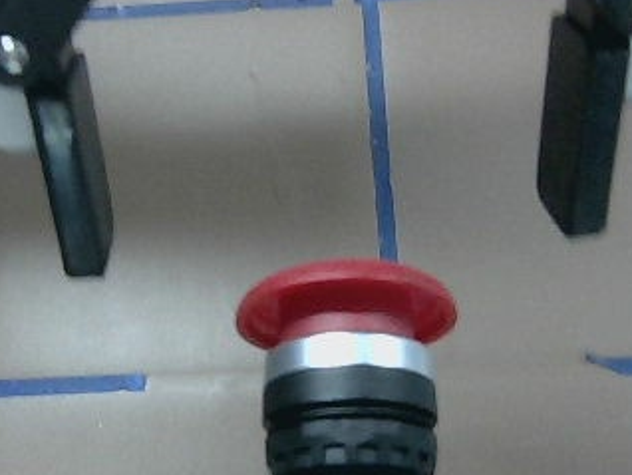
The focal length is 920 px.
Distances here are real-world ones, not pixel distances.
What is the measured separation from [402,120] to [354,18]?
0.248ft

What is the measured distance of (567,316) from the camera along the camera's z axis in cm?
50.2

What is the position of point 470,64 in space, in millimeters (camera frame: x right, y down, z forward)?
(92, -103, 561)

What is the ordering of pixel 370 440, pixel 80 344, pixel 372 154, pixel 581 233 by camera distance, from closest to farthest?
pixel 370 440
pixel 581 233
pixel 80 344
pixel 372 154

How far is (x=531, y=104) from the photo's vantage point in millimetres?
549

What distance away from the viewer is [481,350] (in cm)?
49.7

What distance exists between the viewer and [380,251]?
0.520m

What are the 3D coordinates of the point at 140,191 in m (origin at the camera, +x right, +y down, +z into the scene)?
(-0.103, -0.027, 0.540)

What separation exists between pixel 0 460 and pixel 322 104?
10.79 inches

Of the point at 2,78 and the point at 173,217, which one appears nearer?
the point at 2,78

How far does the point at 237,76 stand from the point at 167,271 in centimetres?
13.0

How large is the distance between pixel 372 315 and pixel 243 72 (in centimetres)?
42.8

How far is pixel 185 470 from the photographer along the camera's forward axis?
0.480 meters

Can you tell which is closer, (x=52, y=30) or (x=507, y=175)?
(x=52, y=30)

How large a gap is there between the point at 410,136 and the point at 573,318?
0.141 m

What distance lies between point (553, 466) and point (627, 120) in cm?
20.6

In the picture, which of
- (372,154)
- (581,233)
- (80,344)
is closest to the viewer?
(581,233)

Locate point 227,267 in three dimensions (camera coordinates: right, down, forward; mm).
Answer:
(-50, 17, 520)

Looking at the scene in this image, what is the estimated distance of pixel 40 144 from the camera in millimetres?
175

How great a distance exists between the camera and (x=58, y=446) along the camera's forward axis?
488 mm

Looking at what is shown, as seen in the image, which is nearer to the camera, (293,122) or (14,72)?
(14,72)

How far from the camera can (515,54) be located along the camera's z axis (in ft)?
1.842

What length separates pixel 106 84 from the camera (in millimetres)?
567
